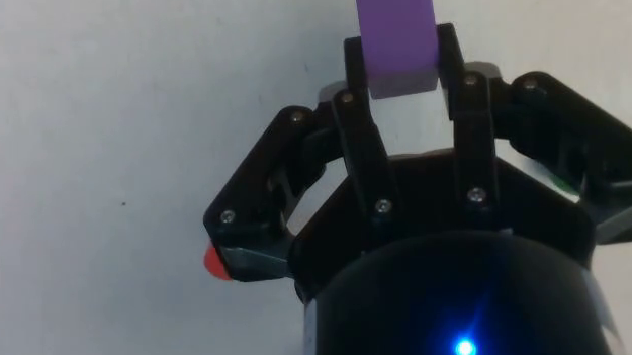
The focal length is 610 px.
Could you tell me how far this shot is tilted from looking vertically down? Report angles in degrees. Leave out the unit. 33
